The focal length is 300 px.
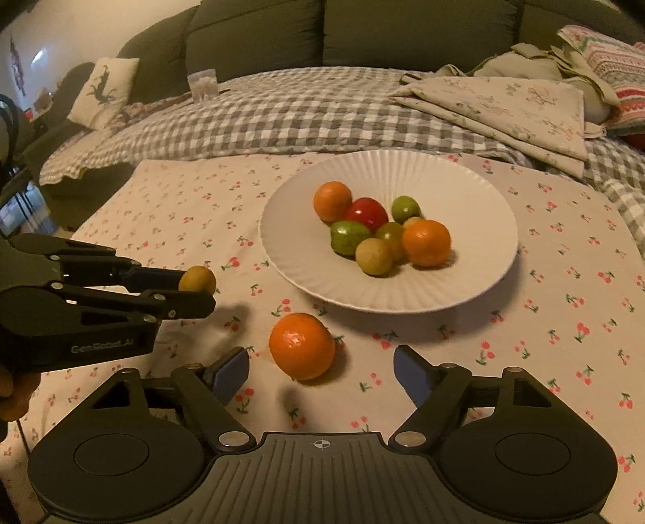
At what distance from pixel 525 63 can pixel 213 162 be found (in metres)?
0.658

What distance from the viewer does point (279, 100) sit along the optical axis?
44.1 centimetres

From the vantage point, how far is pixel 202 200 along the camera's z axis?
37.0 centimetres

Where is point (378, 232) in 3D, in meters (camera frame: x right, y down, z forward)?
(0.043, -0.036, 0.234)

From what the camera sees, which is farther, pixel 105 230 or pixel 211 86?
pixel 211 86

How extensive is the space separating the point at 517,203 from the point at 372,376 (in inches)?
9.71

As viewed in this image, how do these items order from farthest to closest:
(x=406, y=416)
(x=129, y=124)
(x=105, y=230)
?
(x=129, y=124)
(x=105, y=230)
(x=406, y=416)

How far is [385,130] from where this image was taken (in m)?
0.362

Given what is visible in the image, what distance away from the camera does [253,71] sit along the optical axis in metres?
0.818

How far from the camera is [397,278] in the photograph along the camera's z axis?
21.2cm

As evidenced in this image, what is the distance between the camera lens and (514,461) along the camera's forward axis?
0.140 feet

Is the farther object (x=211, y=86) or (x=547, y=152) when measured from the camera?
(x=211, y=86)

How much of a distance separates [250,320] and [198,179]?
11.88 inches

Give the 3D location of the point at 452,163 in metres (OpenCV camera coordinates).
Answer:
(0.130, -0.117, 0.270)

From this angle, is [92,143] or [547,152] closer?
[547,152]

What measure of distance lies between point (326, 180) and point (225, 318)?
6.58 inches

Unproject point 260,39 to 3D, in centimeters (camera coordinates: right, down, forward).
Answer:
(-21.2, -79.6, 75.1)

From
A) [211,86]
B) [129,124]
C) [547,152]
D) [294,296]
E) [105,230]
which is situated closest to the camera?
[294,296]

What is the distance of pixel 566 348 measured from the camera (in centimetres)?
15.9

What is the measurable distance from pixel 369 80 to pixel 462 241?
0.540 meters

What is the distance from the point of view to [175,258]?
0.963ft

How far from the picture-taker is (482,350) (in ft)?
0.588

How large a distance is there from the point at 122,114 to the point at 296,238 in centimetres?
104.8
